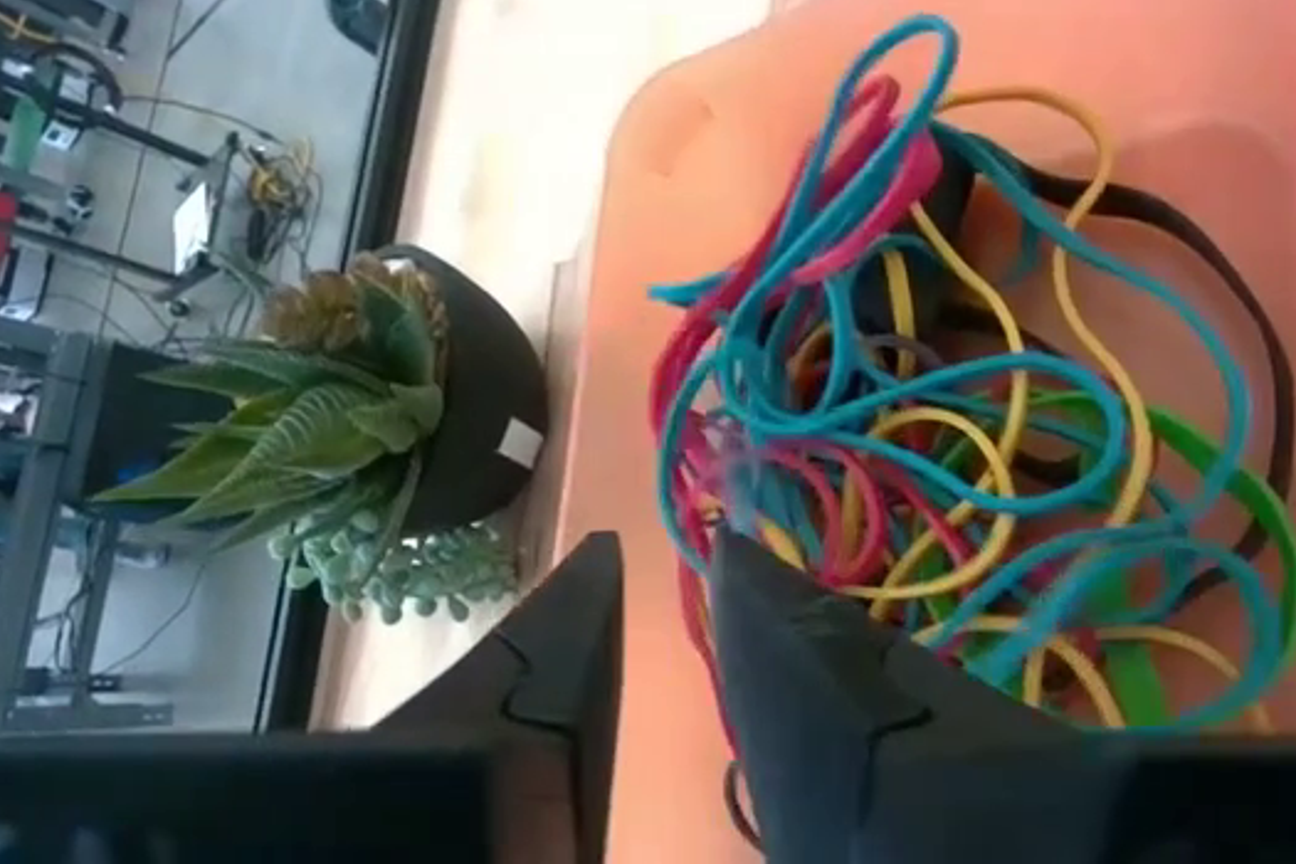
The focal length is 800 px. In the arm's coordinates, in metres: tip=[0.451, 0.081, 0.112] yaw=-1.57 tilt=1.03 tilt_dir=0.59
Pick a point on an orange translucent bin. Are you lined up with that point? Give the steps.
Orange translucent bin: pixel (1183, 53)
Going straight down, the gripper lands at: (916, 644)
Error right in the image ≈ 0.077 m
Error up in the image ≈ 0.112 m
Image right, in the arm's axes = (cos(yaw), sin(yaw)) = (cos(-1.57), sin(-1.57)) = (0.001, -1.000)
Image up, in the arm's axes = (-sin(yaw), cos(yaw)) = (1.000, 0.001)
Move = error right * image right + error up * image up = 0.077 * (0.001, -1.000) + 0.112 * (1.000, 0.001) = (0.112, -0.077) m
Target = tip + move = (0.451, 0.081) + (0.112, -0.077) = (0.563, 0.004) m
Distance to move = sqrt(0.112^2 + (-0.077)^2) = 0.136 m
Lined up (within 0.02 m)? 0.136 >= 0.02, so no
